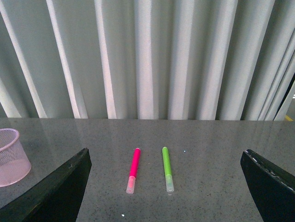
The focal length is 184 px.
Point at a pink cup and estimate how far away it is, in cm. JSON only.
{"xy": [11, 159], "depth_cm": 38.6}
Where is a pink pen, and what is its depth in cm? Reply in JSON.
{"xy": [134, 167], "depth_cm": 44.0}
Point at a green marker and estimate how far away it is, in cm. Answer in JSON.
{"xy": [166, 167], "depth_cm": 44.1}
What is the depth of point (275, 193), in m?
0.075
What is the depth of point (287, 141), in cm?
55.0
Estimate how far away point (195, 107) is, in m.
0.674
